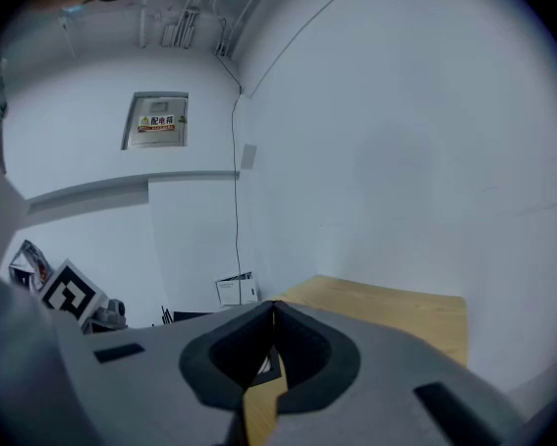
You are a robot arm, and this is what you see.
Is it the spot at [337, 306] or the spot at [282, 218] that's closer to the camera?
The spot at [337, 306]
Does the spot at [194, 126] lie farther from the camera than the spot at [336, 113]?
Yep
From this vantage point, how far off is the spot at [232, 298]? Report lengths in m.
Roughly 0.949 m
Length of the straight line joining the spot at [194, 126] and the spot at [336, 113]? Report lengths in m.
Roughly 0.982 m
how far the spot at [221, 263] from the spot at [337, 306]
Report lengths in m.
Roughly 0.825 m
